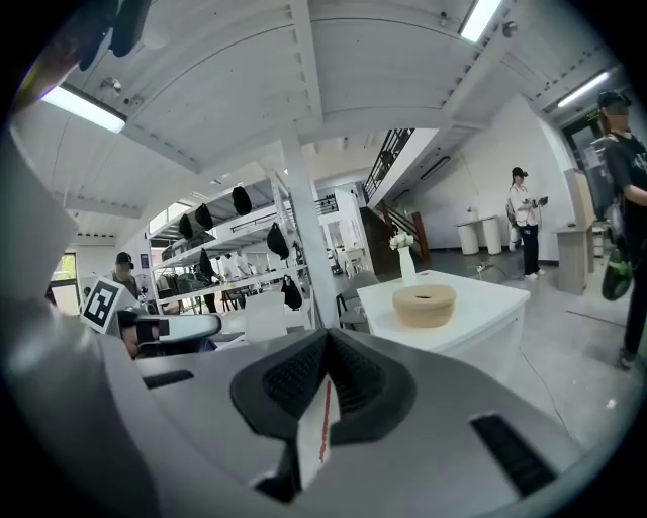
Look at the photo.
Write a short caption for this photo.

A fisheye view past a gripper into a bright, white-walled room with people, tables and shelving.

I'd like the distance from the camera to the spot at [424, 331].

Around 0.40 meters.

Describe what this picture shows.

A wide-angle camera looks over a gripper at a large white room where a tan round object and a vase of white flowers are at a white table, with black caps hanging by a rack and several people around the room.

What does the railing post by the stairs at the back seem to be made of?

Brown wood, by the look of it

